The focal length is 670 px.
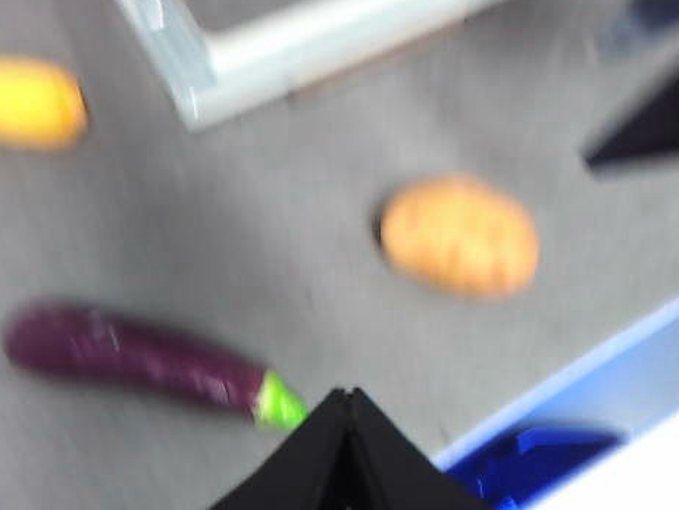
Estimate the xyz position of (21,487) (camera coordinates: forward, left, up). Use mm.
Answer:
(363, 173, -127)

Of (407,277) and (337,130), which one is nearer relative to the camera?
(407,277)

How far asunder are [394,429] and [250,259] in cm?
31.7

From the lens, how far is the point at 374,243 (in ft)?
1.397

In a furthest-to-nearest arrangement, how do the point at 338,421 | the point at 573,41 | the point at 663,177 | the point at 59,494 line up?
1. the point at 573,41
2. the point at 663,177
3. the point at 59,494
4. the point at 338,421

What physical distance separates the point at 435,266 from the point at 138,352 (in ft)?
0.577

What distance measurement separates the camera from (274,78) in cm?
41.0

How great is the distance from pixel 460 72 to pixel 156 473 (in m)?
0.330

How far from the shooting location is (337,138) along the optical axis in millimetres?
452

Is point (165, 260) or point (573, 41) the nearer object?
point (165, 260)

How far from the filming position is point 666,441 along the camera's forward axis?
393 mm

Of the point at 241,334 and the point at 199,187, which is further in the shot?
the point at 199,187

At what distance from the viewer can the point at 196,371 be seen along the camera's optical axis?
0.348 m

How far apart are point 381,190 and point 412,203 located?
3.8 centimetres

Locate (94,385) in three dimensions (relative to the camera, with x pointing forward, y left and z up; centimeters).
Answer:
(38.5, 14.1, -7.6)

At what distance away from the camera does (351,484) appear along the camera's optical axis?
11.0cm

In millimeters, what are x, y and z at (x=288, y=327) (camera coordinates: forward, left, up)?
(402, 31, -44)

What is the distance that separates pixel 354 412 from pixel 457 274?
290 mm

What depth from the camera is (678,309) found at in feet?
1.368

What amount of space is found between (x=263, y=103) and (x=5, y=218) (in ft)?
0.593

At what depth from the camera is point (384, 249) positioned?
0.423 metres

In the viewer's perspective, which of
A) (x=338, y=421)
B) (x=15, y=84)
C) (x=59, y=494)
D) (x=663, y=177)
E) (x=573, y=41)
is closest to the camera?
(x=338, y=421)

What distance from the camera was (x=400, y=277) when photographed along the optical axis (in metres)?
0.418
